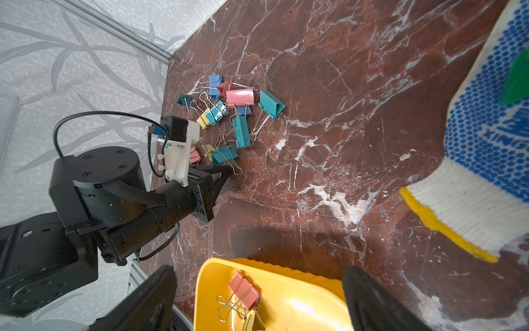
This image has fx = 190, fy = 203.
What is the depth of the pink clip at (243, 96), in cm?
36.5
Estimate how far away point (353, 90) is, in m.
0.23
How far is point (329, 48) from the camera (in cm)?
26.2
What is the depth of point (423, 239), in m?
0.17
